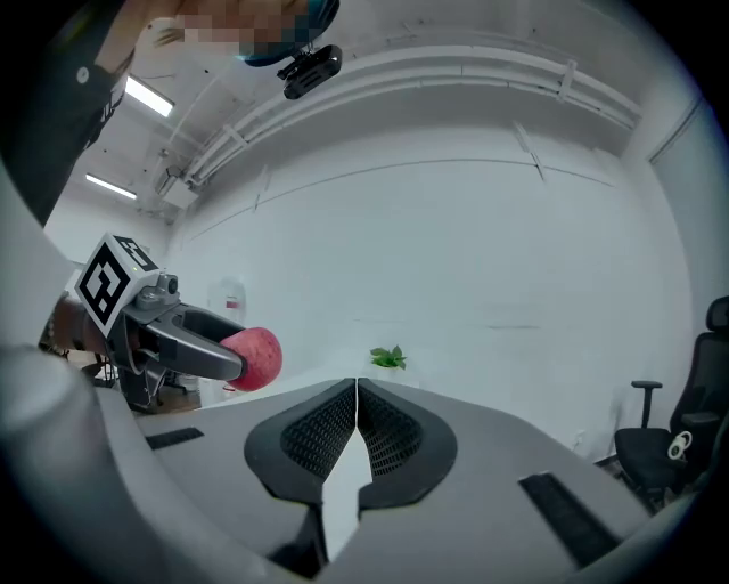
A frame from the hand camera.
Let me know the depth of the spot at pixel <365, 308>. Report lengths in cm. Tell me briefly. The spot at pixel <365, 308> is at a depth of 95.9 centimeters.
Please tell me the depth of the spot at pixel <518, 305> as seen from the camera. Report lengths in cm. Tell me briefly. Measured from the camera, the spot at pixel <518, 305> is 69.0 centimeters away.
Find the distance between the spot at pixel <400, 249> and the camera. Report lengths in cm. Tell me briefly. The spot at pixel <400, 249> appears at a camera distance of 93.7 centimeters.
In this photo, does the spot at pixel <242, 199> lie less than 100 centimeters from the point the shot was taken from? no
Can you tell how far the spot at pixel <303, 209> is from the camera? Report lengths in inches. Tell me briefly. From where the picture was taken, the spot at pixel <303, 209> is about 48.3 inches away.
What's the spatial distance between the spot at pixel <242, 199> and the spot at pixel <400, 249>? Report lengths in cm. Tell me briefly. Straight-line distance, the spot at pixel <242, 199> to the spot at pixel <400, 249>: 191.3 centimeters.
